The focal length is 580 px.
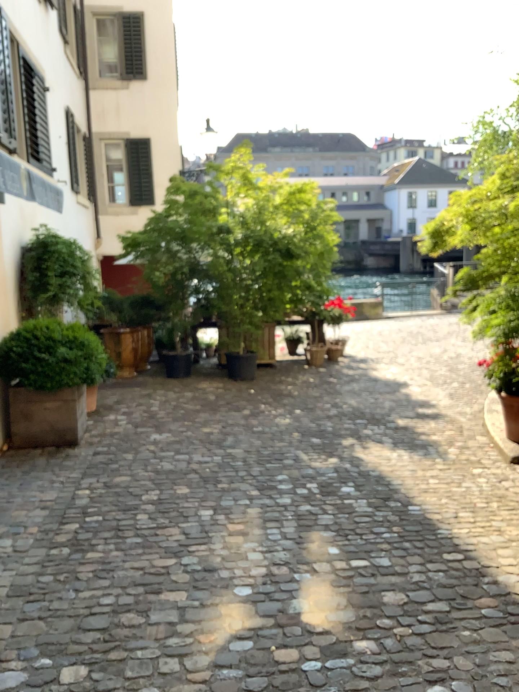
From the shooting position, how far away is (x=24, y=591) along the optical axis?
2777 mm

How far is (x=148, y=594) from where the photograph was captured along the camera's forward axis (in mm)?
2732

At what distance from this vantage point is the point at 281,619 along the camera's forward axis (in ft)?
8.31

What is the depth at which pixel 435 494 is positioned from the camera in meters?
4.01

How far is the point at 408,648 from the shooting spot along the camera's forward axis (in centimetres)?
233

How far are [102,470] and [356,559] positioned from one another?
88.4 inches

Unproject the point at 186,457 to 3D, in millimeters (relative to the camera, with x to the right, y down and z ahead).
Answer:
(-617, 941, 4871)

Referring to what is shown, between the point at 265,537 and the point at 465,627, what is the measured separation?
1209 millimetres

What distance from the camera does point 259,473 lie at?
176 inches

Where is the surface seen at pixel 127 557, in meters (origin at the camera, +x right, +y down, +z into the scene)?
(-0.71, 1.13, 3.10)

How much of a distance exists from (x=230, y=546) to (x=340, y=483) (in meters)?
1.25

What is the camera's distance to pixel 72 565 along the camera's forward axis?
3.02m

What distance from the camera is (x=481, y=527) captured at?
3.49 metres

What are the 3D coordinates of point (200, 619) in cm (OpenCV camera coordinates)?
(-26, 119, 254)

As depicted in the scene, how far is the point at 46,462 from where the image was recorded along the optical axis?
15.4 feet
